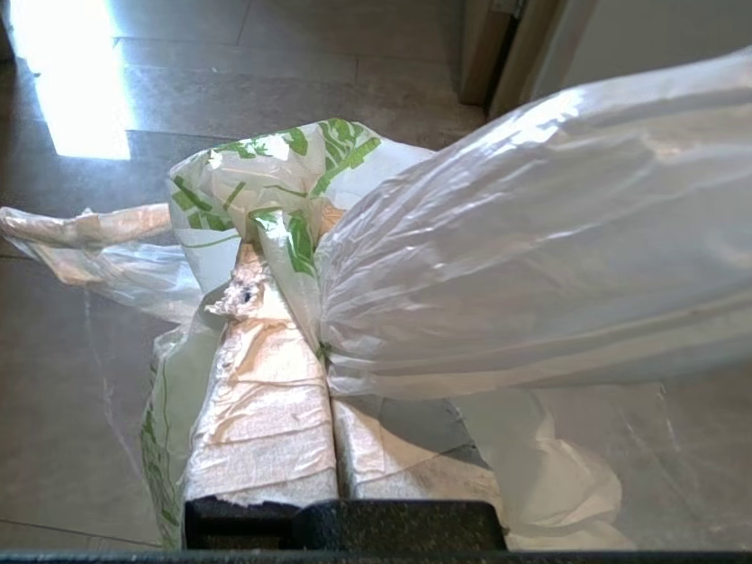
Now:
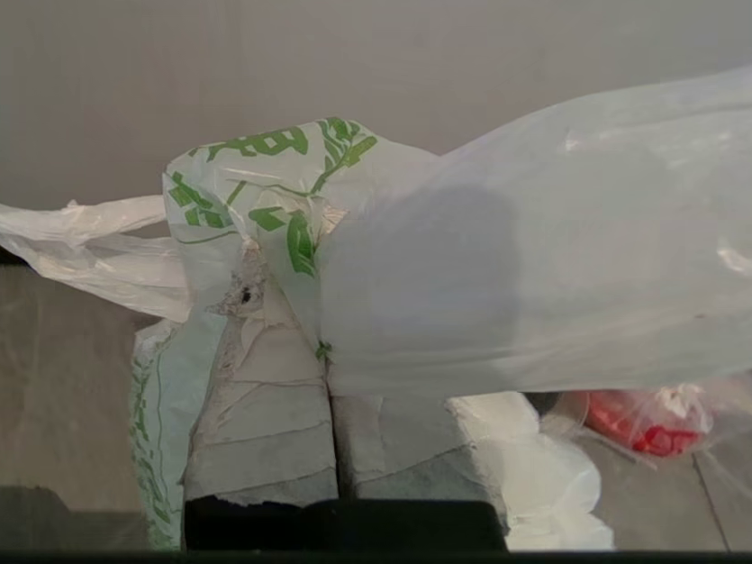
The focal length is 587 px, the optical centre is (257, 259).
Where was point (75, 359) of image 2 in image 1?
out of view
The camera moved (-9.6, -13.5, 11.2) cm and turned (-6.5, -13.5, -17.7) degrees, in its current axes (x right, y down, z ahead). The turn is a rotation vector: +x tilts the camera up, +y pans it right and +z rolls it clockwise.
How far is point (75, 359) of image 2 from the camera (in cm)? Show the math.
Same point in image 1: out of view, so can't triangulate
Depth ≈ 78.5 cm
